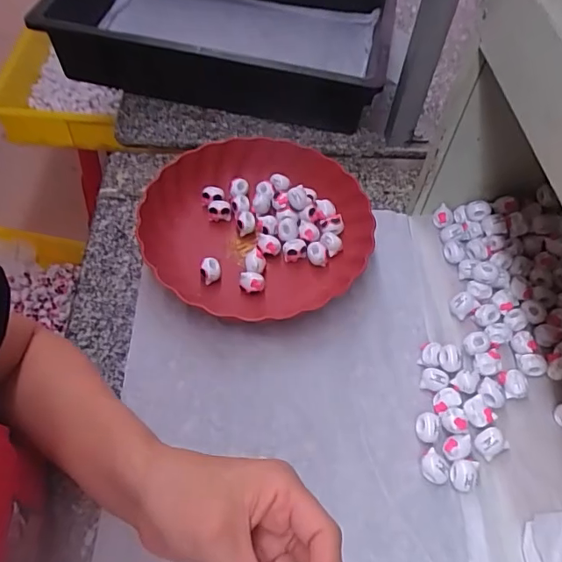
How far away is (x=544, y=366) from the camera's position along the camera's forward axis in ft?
1.51

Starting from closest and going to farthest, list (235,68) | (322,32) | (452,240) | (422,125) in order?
(452,240) → (235,68) → (422,125) → (322,32)

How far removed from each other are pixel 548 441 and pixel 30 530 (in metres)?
0.41

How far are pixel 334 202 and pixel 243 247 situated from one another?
0.12 m

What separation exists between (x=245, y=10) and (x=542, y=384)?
28.64 inches

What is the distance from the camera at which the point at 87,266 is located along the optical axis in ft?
1.75

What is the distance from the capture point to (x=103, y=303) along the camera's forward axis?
50.7cm

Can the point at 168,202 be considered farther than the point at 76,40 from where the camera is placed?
No

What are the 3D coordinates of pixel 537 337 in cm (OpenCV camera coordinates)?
(25.2, 5.6, 48.3)

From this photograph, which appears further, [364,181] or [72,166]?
[72,166]

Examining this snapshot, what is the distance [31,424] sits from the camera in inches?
13.62

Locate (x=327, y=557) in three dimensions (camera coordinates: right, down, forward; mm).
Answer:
(22, 129, 231)

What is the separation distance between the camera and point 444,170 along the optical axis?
52.1cm

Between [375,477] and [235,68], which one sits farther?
[235,68]

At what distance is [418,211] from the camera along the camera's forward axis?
576mm

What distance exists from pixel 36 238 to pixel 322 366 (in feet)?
3.48

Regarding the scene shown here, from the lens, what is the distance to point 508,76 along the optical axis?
40.1cm

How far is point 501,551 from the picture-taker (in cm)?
38.6

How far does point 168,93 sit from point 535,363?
0.56 metres

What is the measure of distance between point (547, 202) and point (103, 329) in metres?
0.49

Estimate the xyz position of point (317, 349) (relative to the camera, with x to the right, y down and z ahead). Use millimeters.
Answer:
(36, 67, 484)

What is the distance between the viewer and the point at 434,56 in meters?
0.56

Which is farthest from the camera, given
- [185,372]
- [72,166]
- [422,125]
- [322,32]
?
[72,166]
